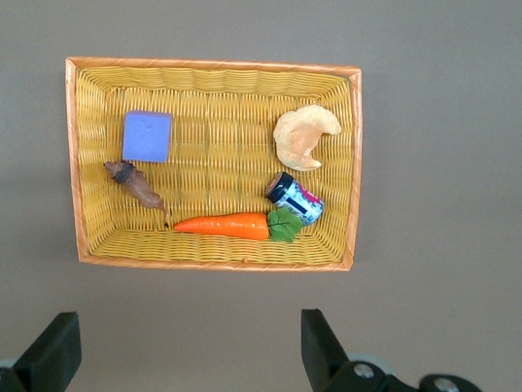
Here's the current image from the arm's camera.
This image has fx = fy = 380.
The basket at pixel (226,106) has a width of 15 in.
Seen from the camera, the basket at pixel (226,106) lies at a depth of 22 in.
